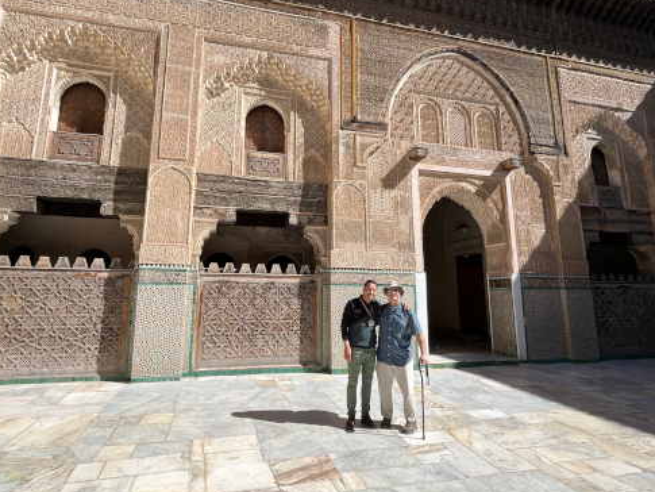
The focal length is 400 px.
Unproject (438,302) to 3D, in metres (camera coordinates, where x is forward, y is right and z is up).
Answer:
(10.67, 2.87, -1.44)

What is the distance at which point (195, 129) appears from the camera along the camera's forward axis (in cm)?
539

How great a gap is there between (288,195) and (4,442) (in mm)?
4110

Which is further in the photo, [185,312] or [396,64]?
[396,64]

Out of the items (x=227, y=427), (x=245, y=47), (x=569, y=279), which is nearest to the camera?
(x=227, y=427)

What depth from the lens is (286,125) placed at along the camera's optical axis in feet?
20.2

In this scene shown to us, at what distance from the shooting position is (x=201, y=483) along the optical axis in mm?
2301

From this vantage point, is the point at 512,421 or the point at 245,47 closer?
the point at 512,421

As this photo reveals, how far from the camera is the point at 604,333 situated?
7.24 m

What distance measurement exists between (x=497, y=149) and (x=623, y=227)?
2849 millimetres

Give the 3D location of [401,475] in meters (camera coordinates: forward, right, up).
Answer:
(2.45, 0.43, -1.34)

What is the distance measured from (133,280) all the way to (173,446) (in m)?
2.86

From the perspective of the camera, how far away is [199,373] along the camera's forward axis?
5177 millimetres

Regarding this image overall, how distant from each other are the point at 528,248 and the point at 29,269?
7391mm

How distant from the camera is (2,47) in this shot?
16.3 ft

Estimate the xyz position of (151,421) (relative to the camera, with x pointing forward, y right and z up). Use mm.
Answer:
(3397, -1489, -1467)

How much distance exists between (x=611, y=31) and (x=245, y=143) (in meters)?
7.82

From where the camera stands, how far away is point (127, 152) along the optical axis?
5353 mm

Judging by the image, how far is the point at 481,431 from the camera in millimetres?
3265

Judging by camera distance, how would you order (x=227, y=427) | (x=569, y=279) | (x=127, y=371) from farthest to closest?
1. (x=569, y=279)
2. (x=127, y=371)
3. (x=227, y=427)

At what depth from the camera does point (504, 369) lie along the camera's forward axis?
607 centimetres

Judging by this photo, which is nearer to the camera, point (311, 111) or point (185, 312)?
point (185, 312)

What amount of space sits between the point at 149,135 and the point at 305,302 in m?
3.23
